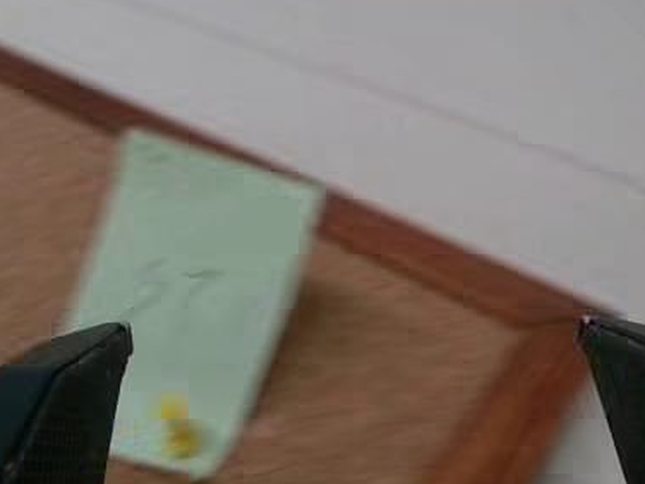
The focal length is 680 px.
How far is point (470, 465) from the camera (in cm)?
14.3
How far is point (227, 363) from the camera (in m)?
0.16
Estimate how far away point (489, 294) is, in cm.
17.6
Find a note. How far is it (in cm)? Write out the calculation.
Location: (199, 284)
Opposite edges: (131, 461), (228, 157)
Span in the image = √((228 − 131)² + (461 − 157)²) = 319 px
Real span ≈ 7.2 cm
Distance = focal length × real span ÷ span in the image = 680 × 7.2 ÷ 319 = 15.3 cm
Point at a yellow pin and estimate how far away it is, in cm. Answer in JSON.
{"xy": [174, 426], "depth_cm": 15.1}
